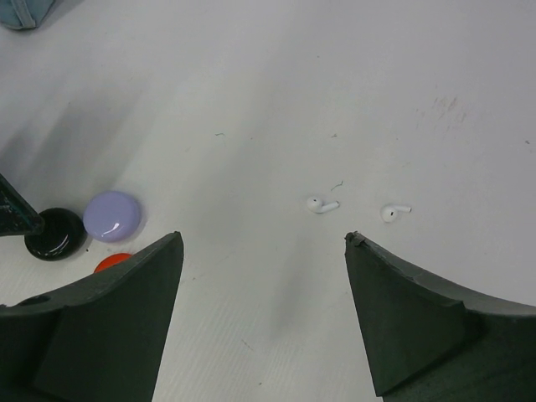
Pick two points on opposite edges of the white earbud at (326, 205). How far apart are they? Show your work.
True span ≈ 3.3 cm
Edge pixels: (306, 205), (339, 205)
Apparent span = 339 - 306 = 33 px
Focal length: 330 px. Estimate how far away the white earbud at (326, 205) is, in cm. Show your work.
Distance from the camera = focal length × true span / apparent span = 330 × 3.3 / 33 = 33.0 cm
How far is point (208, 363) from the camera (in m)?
0.28
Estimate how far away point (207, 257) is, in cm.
31.0
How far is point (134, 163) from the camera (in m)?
0.33
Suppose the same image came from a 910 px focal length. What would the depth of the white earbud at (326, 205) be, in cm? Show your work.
Distance from the camera = focal length × true span / apparent span = 910 × 3.3 / 33 = 91.0 cm
